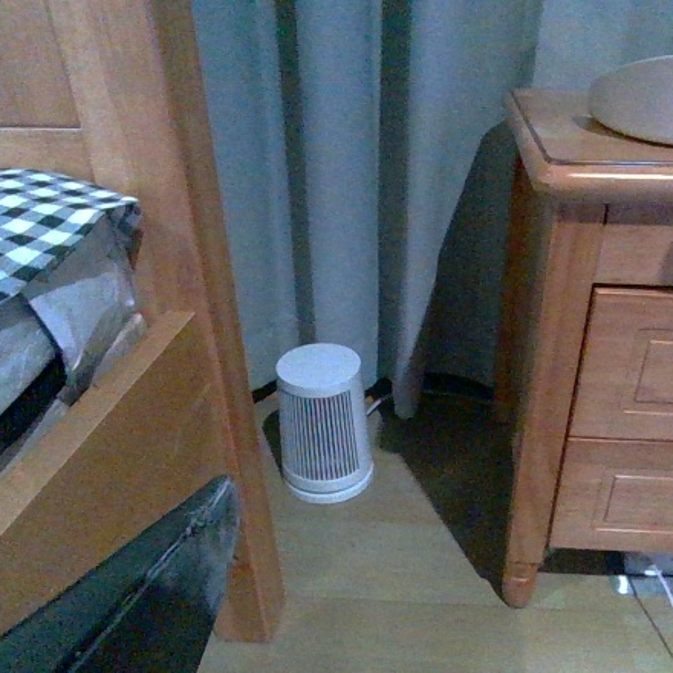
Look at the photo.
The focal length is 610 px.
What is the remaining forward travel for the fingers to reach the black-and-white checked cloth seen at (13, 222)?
23.1 centimetres.
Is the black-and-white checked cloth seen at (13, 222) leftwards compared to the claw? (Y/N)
Y.
